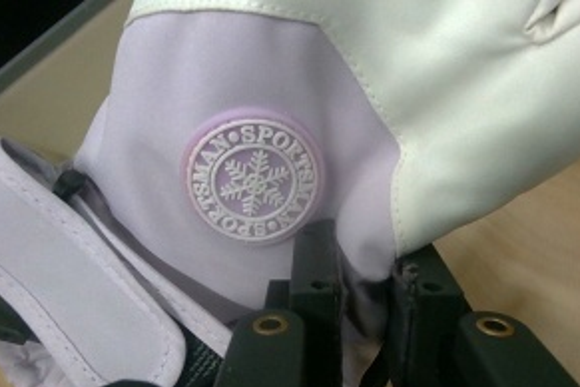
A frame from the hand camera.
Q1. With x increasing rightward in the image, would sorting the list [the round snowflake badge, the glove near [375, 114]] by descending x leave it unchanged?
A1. No.

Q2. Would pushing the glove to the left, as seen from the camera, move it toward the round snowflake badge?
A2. Yes.

